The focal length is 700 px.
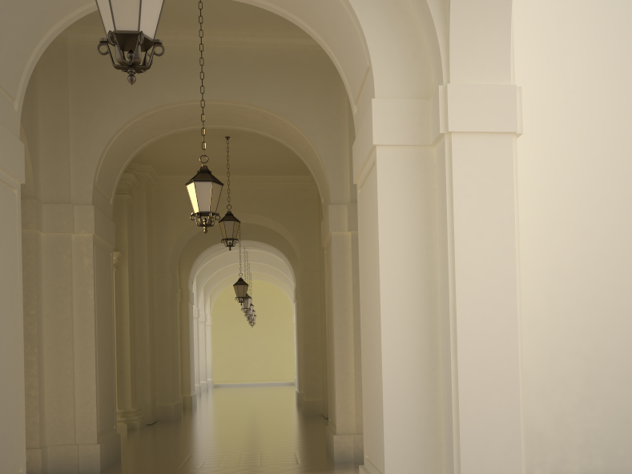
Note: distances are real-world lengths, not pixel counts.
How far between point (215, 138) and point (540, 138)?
374 inches

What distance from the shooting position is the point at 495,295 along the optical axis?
607 centimetres

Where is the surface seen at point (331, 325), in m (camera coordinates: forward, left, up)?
(11.24, -0.24, -1.42)

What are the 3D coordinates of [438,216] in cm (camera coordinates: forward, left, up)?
(650, -112, 18)

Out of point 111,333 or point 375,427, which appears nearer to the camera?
point 375,427

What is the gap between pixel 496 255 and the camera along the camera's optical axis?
6.13 metres

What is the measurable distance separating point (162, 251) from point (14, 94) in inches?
466

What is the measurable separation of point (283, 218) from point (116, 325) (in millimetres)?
5455

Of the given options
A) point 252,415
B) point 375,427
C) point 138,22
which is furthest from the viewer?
point 252,415

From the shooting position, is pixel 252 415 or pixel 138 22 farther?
pixel 252 415

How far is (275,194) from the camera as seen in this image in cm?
1980

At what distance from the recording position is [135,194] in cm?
1852

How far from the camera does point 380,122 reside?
664cm

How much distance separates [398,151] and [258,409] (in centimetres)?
1653

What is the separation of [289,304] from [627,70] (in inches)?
1510

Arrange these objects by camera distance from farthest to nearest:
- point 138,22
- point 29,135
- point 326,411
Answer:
point 326,411 > point 29,135 > point 138,22

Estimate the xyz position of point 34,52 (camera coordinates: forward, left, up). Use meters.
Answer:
(7.88, 2.96, 1.90)

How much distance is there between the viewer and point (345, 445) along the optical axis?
412 inches

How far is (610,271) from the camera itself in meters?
8.05

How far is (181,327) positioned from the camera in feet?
76.8

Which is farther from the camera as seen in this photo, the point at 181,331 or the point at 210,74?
the point at 181,331

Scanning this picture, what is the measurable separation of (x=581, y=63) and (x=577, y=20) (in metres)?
0.50

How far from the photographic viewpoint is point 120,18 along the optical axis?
4.32 m
